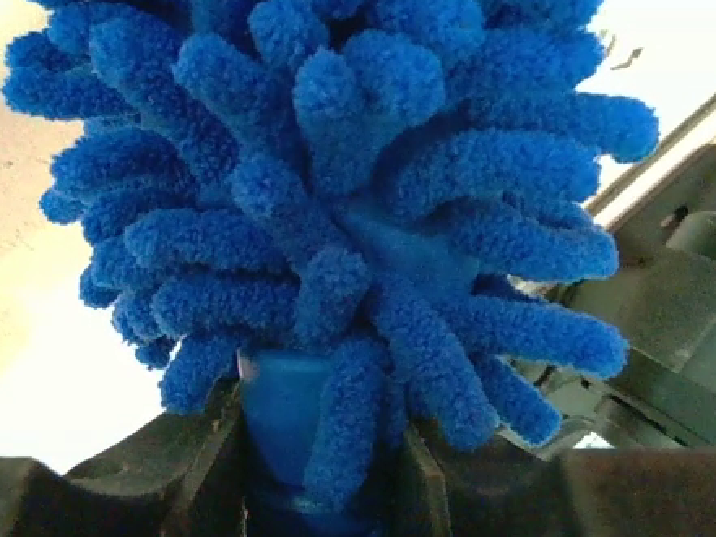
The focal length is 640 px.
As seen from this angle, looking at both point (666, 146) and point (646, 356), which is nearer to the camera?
point (646, 356)

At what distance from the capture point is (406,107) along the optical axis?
0.08 metres

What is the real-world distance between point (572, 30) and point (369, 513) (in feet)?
0.25

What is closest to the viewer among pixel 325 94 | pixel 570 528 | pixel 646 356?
pixel 570 528

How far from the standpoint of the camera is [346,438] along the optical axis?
0.305 ft

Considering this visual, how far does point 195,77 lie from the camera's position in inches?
3.17

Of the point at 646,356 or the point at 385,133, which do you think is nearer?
the point at 385,133

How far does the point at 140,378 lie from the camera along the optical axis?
0.31 m

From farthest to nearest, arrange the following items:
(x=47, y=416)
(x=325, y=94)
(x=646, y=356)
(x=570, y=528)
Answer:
(x=47, y=416)
(x=646, y=356)
(x=325, y=94)
(x=570, y=528)

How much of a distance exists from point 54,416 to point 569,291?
262 mm

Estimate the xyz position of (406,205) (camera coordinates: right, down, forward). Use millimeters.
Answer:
(7, -9, 95)

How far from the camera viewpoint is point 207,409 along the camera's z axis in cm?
9.8

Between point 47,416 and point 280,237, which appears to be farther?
point 47,416

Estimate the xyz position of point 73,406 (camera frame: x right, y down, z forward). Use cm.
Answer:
(-14.3, 7.0, 31.3)

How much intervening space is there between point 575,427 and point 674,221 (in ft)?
0.37

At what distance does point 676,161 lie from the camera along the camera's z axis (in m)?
0.33

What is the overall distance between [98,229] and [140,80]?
0.098 feet

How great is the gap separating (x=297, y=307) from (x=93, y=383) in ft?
0.84

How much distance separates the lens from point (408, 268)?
0.10 m

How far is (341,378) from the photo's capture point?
93 mm

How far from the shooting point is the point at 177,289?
10.0 cm

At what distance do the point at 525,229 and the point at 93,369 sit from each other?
274 mm

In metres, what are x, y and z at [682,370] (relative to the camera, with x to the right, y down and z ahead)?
(0.097, 0.031, 0.196)
